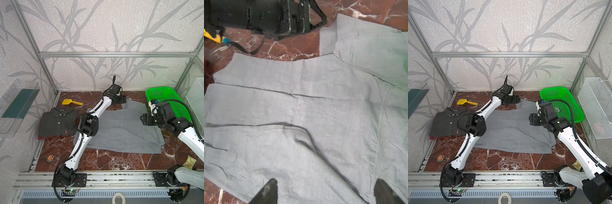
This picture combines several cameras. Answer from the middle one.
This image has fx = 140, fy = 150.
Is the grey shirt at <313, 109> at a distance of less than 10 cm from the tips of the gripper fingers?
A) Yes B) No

B)

